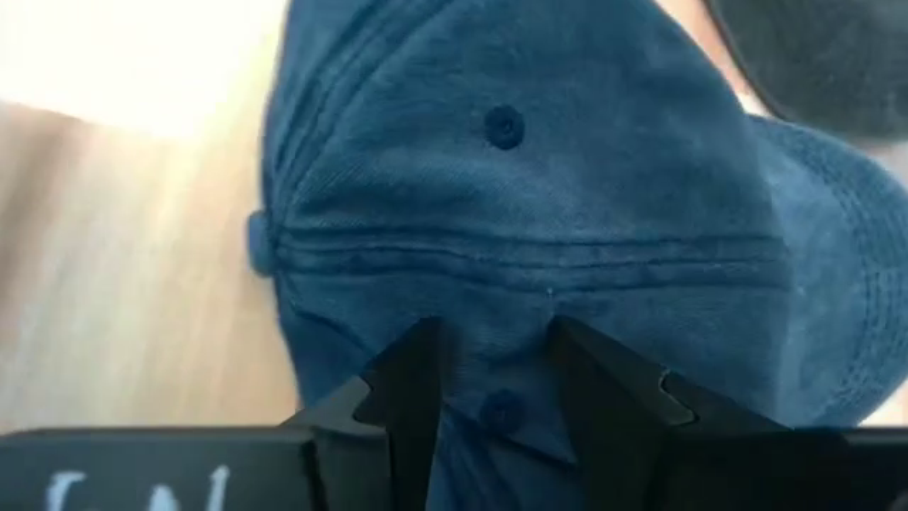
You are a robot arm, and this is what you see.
Fingertips to the hat at (525,171), what's the distance? Measured at the fingertips, my distance to the hat at (525,171) is 1.6in.
